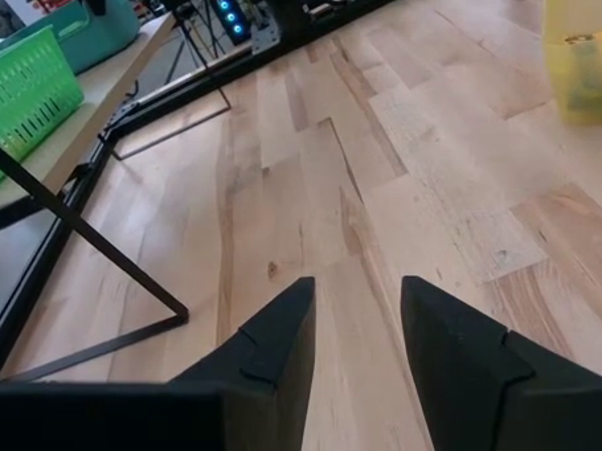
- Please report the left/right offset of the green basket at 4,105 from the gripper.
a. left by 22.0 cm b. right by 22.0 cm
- a.
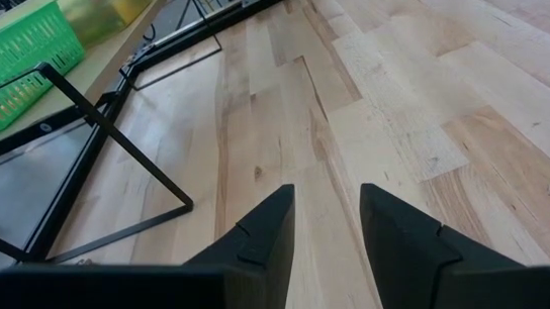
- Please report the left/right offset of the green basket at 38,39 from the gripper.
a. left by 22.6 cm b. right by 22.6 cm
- a.
